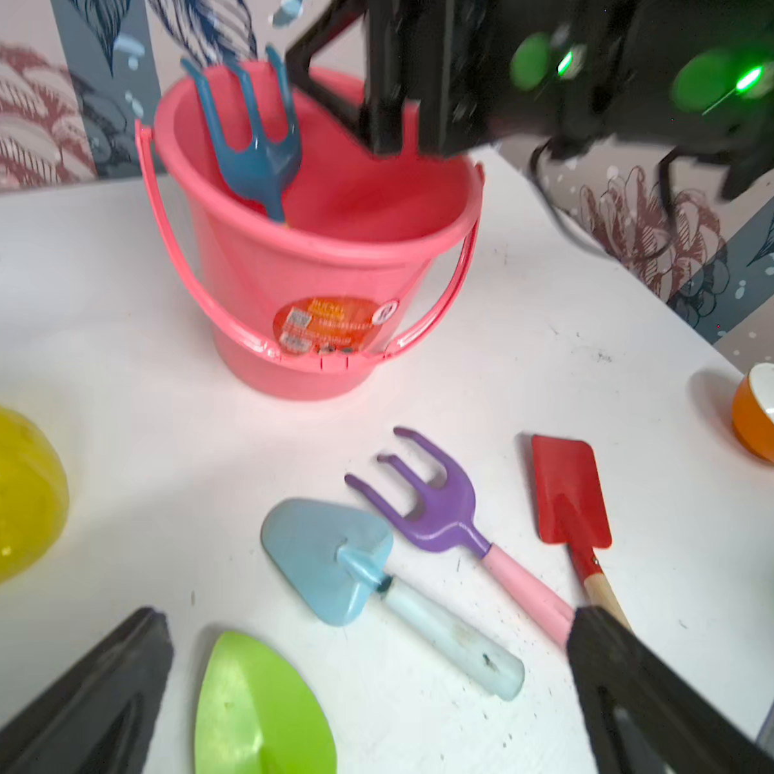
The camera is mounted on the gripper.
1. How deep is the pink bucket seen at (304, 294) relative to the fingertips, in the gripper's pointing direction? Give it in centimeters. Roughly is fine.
19 centimetres
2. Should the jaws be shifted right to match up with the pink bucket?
No
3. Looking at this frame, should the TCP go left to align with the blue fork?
Yes
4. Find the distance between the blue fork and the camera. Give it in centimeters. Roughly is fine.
33 centimetres
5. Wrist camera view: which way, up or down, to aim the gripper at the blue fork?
Up
